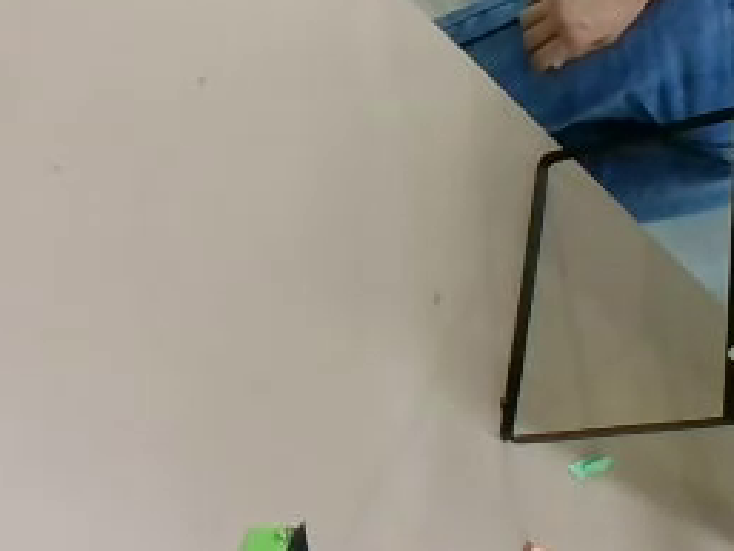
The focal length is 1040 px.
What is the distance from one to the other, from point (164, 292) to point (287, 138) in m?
0.117

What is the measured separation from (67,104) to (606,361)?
0.451 m

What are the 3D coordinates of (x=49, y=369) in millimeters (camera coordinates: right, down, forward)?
(-130, 38, 409)

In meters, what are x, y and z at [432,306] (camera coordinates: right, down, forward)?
(0.038, 0.018, 0.598)

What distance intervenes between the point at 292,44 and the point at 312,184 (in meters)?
0.077

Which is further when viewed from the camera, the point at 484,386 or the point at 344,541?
the point at 484,386

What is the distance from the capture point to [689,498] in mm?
807

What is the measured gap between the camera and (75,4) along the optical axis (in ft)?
1.458

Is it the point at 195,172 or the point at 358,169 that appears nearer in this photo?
the point at 195,172

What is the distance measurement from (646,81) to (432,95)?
35.1cm

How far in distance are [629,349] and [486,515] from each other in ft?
0.724

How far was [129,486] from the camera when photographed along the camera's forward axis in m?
0.428

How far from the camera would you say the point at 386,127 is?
1.954ft

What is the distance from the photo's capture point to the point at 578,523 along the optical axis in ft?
2.222

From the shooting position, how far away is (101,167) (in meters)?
0.444

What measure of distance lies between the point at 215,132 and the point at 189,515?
181mm

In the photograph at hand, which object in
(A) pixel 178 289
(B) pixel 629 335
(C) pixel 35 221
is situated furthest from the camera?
(B) pixel 629 335

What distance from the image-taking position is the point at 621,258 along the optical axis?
776 mm

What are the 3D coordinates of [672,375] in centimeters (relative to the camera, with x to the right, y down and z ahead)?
(24.6, 8.2, 81.1)

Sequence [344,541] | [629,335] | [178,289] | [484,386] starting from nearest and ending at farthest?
[178,289] < [344,541] < [484,386] < [629,335]

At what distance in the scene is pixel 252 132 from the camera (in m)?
0.515

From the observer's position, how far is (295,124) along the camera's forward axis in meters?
0.538

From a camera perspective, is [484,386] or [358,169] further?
[484,386]
